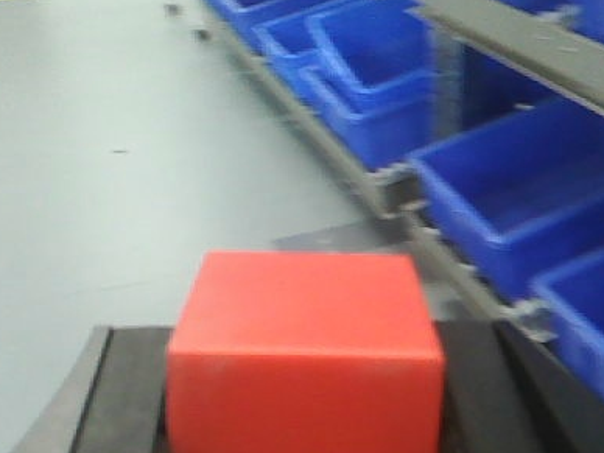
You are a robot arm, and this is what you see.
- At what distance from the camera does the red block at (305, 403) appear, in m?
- Somewhere near 0.09 metres.
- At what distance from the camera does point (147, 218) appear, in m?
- Somewhere near 2.05 metres.
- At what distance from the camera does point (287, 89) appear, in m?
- Somewhere near 2.10 metres.
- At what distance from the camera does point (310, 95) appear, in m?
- Somewhere near 1.96 metres.
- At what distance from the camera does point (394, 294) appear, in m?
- Somewhere near 0.11 metres.
